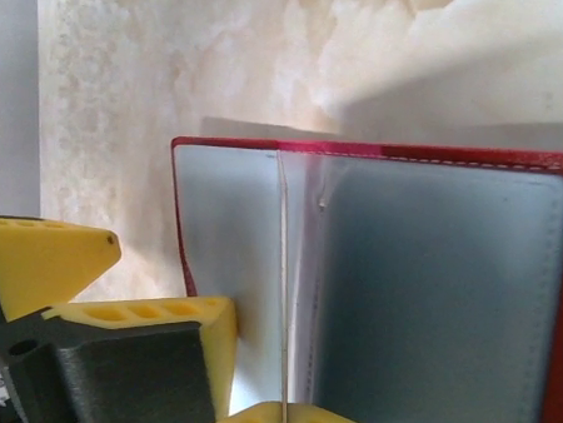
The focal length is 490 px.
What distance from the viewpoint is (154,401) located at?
123 mm

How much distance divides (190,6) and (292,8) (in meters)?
0.075

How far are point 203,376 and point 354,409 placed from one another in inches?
1.68

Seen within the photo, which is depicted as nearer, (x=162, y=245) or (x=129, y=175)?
(x=162, y=245)

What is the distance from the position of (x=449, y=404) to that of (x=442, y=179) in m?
0.043

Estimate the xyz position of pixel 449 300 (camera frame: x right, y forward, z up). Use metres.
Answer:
(0.031, 0.091, -0.017)

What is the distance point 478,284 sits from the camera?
3.37 inches

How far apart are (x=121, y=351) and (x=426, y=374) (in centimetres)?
7.0

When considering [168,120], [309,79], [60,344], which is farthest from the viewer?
[168,120]

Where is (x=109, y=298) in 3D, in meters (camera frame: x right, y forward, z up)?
(-0.112, 0.317, -0.057)

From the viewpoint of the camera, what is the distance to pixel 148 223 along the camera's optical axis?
25.4 centimetres

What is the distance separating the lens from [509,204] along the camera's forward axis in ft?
0.265

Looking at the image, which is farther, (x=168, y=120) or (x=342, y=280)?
(x=168, y=120)

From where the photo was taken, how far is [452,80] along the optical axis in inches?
4.02

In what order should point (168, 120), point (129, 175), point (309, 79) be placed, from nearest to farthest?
point (309, 79) < point (168, 120) < point (129, 175)

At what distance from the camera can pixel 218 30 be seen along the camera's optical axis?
0.609 feet

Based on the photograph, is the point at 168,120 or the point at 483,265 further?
the point at 168,120

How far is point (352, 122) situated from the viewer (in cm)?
12.7

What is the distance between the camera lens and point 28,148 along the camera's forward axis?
571 mm

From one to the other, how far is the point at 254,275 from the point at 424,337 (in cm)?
6.7

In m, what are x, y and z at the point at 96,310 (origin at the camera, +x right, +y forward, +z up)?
(-0.049, 0.130, -0.027)

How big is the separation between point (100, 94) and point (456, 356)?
293 mm

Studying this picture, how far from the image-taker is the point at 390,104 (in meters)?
0.116
